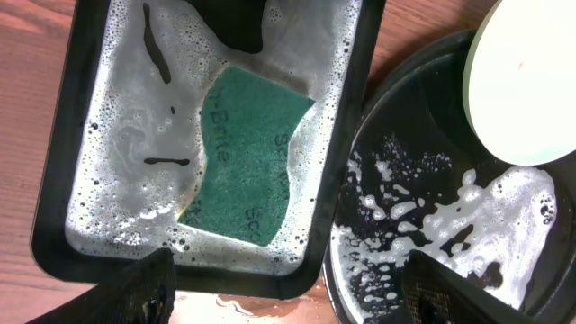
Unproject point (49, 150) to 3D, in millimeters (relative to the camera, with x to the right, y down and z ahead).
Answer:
(-153, -8, 184)

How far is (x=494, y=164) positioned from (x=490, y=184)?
2.2 cm

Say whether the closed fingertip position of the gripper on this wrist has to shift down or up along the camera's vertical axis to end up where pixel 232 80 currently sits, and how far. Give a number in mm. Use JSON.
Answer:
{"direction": "up", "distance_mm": 90}

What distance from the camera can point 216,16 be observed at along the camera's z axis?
0.684 ft

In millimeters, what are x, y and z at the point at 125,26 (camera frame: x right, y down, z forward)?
(-110, -91, 193)

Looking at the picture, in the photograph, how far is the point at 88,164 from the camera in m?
0.20

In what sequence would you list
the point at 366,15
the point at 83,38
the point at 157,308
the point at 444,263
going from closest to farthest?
1. the point at 157,308
2. the point at 83,38
3. the point at 366,15
4. the point at 444,263

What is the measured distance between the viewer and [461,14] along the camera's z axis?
274 mm

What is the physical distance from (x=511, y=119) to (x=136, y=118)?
0.34 m

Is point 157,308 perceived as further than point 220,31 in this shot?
No

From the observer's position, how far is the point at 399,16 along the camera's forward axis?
0.26m

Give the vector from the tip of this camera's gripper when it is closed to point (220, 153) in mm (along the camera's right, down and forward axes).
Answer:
(-46, -40, 104)

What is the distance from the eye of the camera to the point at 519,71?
278 millimetres

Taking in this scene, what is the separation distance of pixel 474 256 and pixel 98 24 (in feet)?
1.27

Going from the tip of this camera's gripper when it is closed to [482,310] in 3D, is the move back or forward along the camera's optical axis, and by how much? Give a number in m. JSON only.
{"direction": "back", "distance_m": 0.036}

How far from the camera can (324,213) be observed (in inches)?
9.66

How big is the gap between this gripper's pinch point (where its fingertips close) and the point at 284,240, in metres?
0.15

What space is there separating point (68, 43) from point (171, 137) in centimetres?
8.2

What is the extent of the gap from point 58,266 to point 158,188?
0.255 feet

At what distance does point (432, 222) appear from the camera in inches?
11.20

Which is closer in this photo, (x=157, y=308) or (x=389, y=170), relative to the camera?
(x=157, y=308)

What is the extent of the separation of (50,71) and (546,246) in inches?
19.59

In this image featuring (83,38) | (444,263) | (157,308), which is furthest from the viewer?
(444,263)

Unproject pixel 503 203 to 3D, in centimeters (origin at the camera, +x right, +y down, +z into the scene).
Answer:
(22.6, 4.3, 30.5)

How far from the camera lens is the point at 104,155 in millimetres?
199

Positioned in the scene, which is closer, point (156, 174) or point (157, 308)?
point (157, 308)

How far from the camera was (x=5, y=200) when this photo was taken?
0.645 feet
